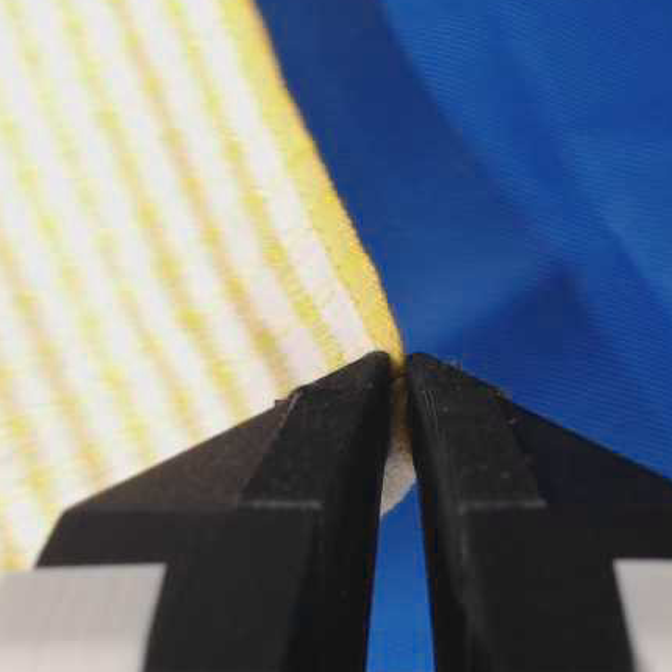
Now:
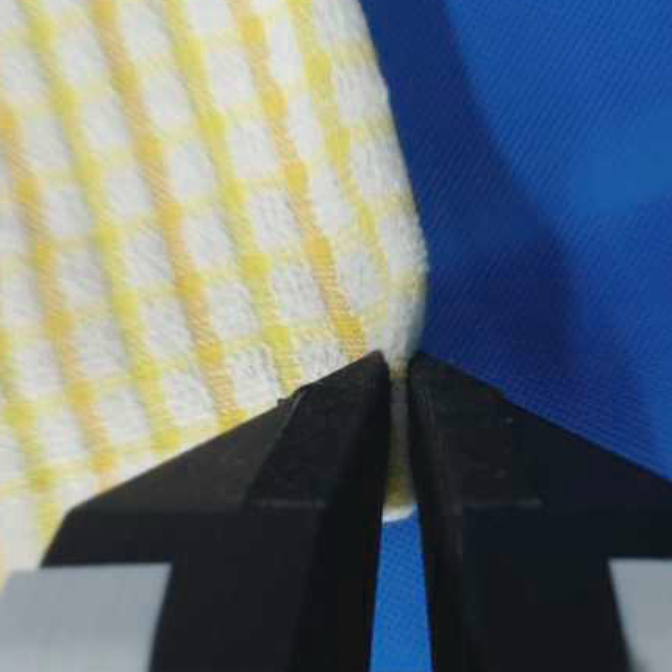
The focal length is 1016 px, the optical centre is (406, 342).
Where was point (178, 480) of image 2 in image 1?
on the gripper
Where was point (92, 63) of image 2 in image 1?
out of view
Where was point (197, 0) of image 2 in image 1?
out of view
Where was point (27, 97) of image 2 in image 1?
out of view
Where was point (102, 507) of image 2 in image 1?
on the gripper
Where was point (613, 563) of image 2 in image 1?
on the gripper
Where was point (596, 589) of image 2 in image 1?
on the gripper
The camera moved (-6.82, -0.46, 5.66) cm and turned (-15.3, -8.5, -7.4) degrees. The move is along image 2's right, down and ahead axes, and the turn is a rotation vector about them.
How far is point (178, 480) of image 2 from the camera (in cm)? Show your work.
In image 1: it moves with the camera, so can't triangulate
Depth: about 9.4 cm
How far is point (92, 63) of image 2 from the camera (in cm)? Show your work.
In image 1: out of view, so can't triangulate
Depth: about 17.6 cm
